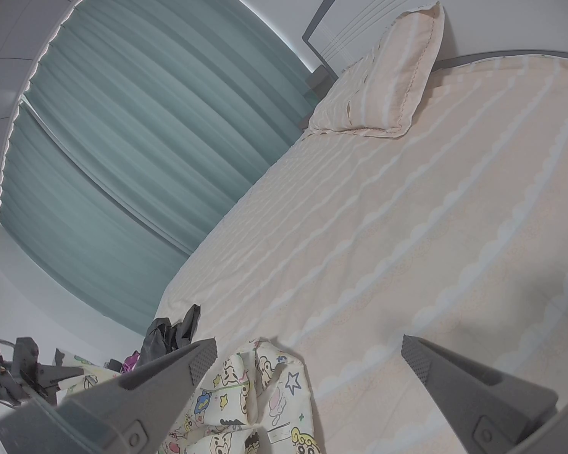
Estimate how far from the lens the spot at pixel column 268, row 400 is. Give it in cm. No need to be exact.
19 centimeters
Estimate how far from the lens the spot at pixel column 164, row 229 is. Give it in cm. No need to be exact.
158 centimeters
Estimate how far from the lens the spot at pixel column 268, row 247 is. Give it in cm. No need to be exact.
47 centimeters
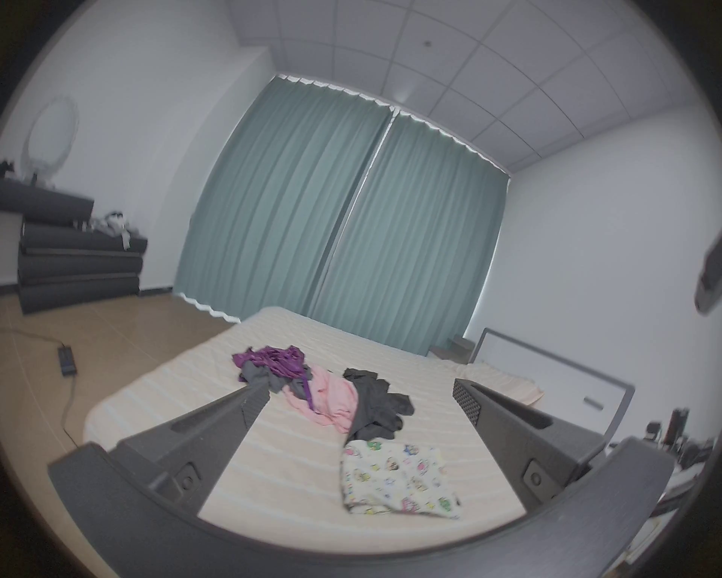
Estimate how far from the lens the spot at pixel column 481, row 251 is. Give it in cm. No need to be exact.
203 centimeters
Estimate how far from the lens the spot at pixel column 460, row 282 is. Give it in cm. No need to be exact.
203 centimeters
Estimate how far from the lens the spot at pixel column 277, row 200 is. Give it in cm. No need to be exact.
174 centimeters
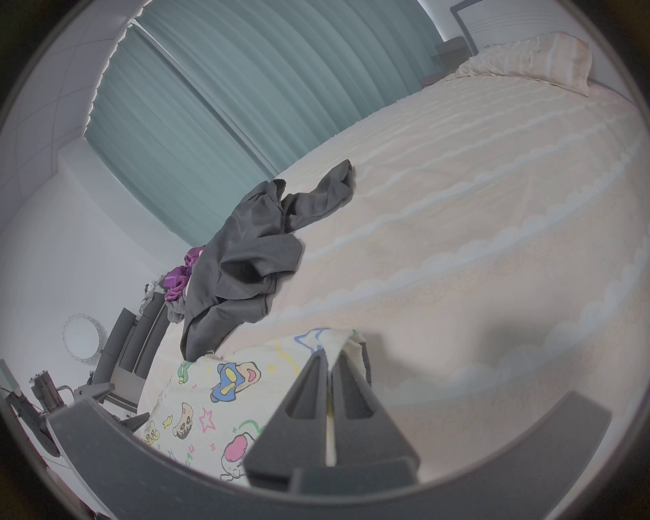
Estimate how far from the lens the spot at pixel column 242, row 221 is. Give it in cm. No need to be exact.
29 centimeters
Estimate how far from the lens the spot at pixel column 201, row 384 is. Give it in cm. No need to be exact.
13 centimeters
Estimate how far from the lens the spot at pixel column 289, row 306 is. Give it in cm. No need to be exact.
19 centimeters
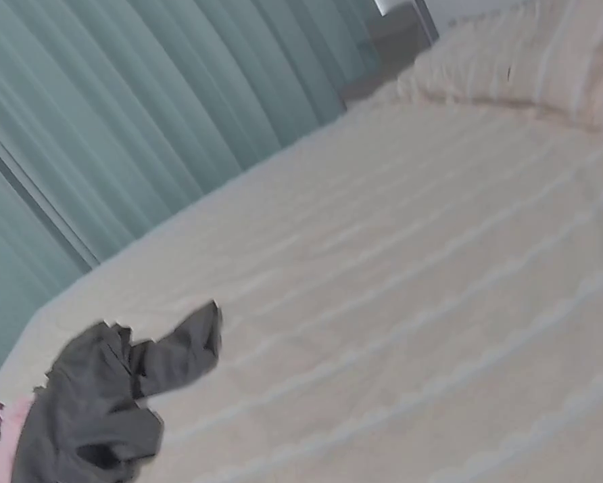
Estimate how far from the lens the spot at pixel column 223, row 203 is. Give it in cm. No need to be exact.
105 centimeters
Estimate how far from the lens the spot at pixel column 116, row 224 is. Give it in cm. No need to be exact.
148 centimeters
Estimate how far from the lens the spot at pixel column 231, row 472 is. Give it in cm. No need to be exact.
27 centimeters
